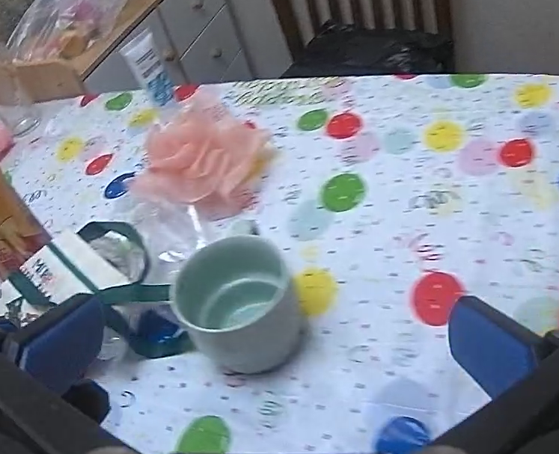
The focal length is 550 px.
Input: Tell me if the point at [482, 196] is farther away than the point at [276, 156].
Output: no
Input: Does this frame include the pale green cup?
Output: yes
Input: How distant is the point at [233, 1] from the point at [240, 358]? Tell me briefly.
Output: I'd say 45.9 inches.
Input: Is there a white tube in this image?
Output: yes
